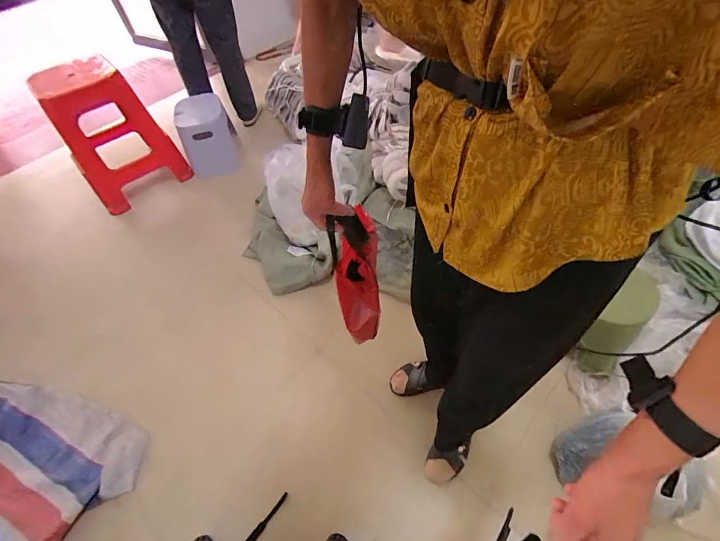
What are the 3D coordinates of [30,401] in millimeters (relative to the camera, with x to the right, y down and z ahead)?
(-984, 390, 1074)

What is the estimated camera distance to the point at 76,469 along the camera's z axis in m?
1.01

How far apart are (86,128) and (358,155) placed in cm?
102.6

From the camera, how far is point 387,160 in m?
1.20

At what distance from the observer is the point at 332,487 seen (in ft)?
3.31

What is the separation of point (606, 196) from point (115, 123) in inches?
70.14

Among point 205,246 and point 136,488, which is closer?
point 136,488

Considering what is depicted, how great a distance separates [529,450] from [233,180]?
5.516 feet

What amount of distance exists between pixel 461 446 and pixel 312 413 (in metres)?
0.47

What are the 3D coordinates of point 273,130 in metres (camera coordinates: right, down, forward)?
(-0.489, -0.789, 2.033)

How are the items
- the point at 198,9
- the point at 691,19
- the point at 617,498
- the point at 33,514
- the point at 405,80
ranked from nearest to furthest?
1. the point at 691,19
2. the point at 617,498
3. the point at 33,514
4. the point at 405,80
5. the point at 198,9

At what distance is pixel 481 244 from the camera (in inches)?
16.15

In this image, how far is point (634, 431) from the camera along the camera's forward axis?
0.947 ft

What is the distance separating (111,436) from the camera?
105.6 cm

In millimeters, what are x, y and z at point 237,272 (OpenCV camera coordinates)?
(-630, 8, 1850)

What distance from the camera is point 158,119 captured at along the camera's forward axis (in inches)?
63.68

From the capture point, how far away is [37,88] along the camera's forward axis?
1.11m

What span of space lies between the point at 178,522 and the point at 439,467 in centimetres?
72.3

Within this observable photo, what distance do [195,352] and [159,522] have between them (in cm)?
71.9

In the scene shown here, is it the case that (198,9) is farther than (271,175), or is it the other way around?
(198,9)

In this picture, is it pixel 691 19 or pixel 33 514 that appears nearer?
pixel 691 19

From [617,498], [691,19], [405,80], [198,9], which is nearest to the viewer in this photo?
[691,19]

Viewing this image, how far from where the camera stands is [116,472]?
3.224ft
